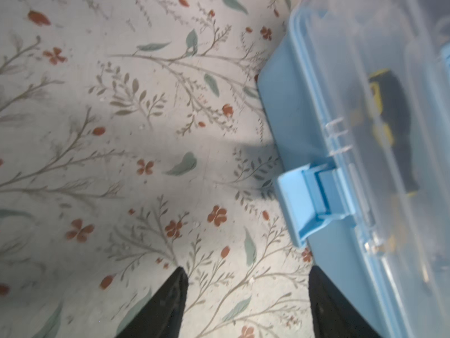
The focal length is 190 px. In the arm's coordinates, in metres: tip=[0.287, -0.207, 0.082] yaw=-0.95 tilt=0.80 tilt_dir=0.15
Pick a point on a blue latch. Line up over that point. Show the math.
Blue latch: at (311, 194)
Going straight down, the gripper lands at: (208, 253)
Error right in the picture ≈ 0.067 m
Error up in the picture ≈ 0.044 m
Picture right, in the arm's axes = (cos(yaw), sin(yaw)) = (cos(-0.95), sin(-0.95)) = (0.582, -0.813)
Picture up, in the arm's axes = (-sin(yaw), cos(yaw)) = (0.813, 0.582)
Move = error right × picture right + error up × picture up = 0.067 × (0.582, -0.813) + 0.044 × (0.813, 0.582) = (0.075, -0.029) m
New position = tip + move = (0.287, -0.207) + (0.075, -0.029) = (0.362, -0.236) m
Length of the move = √(0.075² + (-0.029)²) = 0.080 m
Lined up already (within 0.02 m)? 0.080 ≥ 0.02, so no
